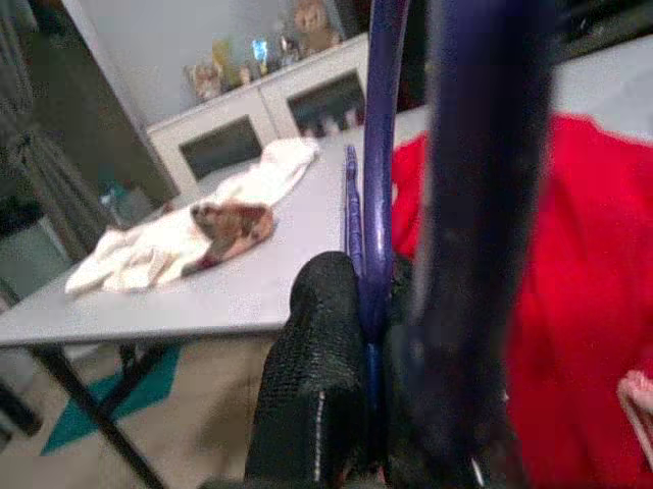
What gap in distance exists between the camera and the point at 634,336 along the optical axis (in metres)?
0.21

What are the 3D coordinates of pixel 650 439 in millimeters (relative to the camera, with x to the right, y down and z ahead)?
(175, 104, 220)

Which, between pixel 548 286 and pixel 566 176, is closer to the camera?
pixel 548 286

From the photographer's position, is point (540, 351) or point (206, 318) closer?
point (540, 351)

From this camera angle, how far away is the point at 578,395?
22.2cm

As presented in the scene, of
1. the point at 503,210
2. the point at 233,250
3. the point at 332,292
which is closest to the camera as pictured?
the point at 503,210

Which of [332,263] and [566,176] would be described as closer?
[332,263]

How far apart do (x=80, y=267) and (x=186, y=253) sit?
0.26 m

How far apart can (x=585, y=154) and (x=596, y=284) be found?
17.5cm

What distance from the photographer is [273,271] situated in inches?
17.78

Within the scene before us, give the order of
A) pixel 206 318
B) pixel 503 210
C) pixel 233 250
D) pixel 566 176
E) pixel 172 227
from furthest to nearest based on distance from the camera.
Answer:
pixel 172 227 > pixel 233 250 > pixel 206 318 > pixel 566 176 > pixel 503 210

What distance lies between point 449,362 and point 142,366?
926 mm

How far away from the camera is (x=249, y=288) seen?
1.435 ft

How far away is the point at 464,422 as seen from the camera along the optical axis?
0.198ft

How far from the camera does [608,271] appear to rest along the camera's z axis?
0.760 feet

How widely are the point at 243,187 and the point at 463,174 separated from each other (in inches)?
30.31

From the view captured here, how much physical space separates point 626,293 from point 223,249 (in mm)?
428

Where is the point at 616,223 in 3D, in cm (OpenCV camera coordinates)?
(18.3, -1.4, 25.6)

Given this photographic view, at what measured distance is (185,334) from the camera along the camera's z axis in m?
0.40

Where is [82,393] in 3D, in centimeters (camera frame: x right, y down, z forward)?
(-44.8, 27.5, 76.8)

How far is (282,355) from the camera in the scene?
65mm

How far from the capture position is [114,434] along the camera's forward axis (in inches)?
32.48

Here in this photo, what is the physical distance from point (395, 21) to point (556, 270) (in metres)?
0.22
